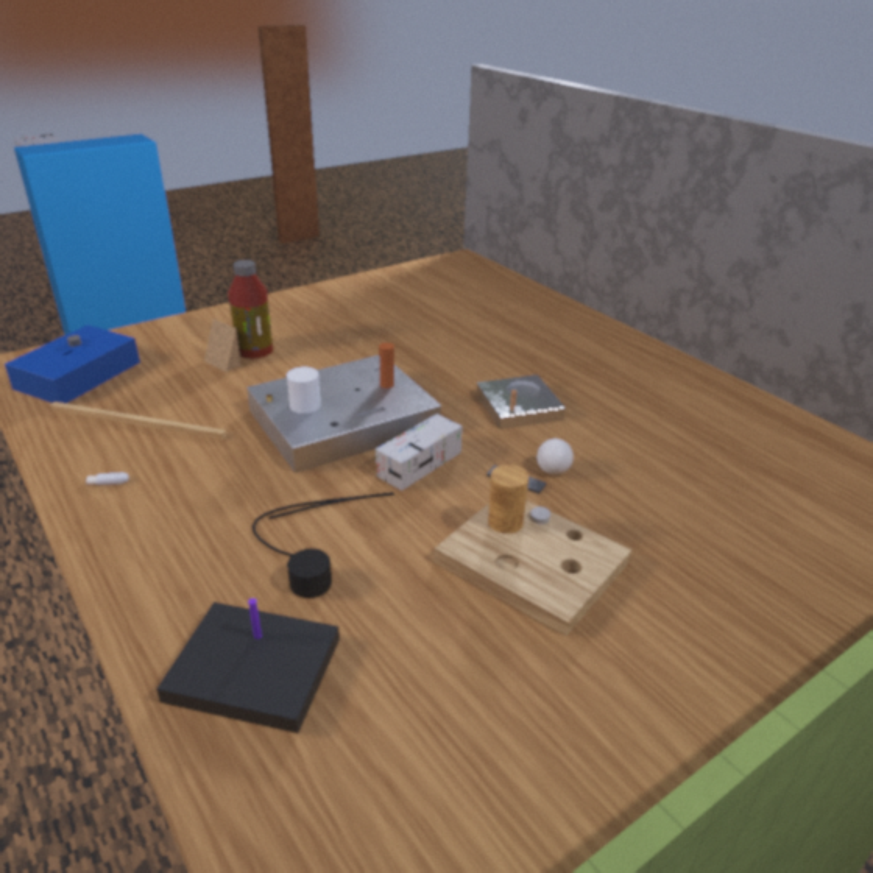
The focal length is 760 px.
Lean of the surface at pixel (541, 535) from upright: 90 degrees
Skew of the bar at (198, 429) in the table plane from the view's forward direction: 76 degrees
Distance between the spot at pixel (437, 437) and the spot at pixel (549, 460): 13.6 centimetres
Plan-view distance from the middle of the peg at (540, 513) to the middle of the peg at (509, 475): 3.9 centimetres
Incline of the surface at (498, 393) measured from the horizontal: 0 degrees
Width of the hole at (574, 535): 1.8 centimetres
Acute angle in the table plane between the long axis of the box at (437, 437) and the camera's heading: 41 degrees
